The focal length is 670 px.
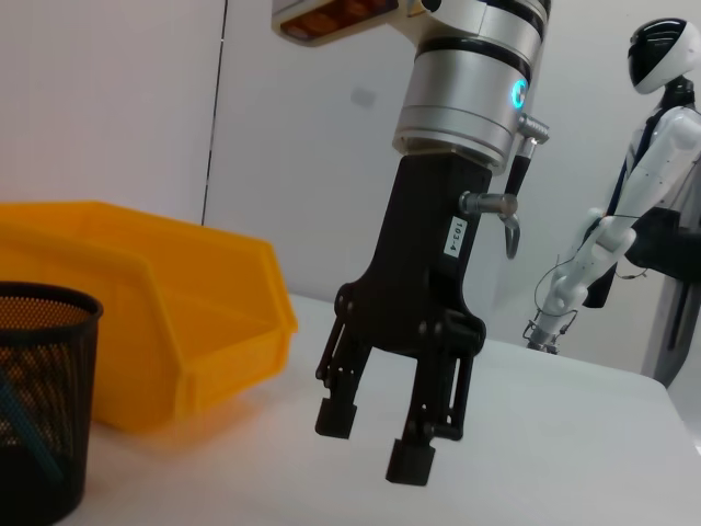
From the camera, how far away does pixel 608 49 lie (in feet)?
7.012

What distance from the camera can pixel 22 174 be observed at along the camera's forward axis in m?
0.588

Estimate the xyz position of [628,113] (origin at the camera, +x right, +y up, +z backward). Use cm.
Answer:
(90.7, 48.7, -214.9)

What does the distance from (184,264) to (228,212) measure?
36.7 cm

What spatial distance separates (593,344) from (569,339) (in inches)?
3.13

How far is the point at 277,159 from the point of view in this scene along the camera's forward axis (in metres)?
0.869

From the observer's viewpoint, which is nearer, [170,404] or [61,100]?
[170,404]

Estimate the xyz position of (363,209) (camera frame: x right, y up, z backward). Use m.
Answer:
(0.025, 0.071, -0.846)

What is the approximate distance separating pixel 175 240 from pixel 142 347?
0.511 ft

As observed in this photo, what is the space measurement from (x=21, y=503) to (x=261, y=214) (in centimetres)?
60.0

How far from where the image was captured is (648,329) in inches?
88.97

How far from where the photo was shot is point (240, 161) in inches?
34.73

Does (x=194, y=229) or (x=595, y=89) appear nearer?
(x=194, y=229)

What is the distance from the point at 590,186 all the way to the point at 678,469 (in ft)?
6.022

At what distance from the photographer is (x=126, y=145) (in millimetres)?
719

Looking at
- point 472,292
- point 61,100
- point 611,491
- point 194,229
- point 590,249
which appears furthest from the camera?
point 590,249

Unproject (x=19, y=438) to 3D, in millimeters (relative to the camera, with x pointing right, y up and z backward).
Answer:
(-149, -79, -309)

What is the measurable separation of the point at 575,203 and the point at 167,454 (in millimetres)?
2046

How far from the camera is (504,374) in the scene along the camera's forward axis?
67.4cm

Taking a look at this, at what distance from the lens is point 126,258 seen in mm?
396

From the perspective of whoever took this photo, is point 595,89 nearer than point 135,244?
No

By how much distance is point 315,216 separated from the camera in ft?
2.836

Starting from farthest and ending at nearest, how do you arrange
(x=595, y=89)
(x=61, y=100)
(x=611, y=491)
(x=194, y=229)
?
(x=595, y=89), (x=61, y=100), (x=194, y=229), (x=611, y=491)
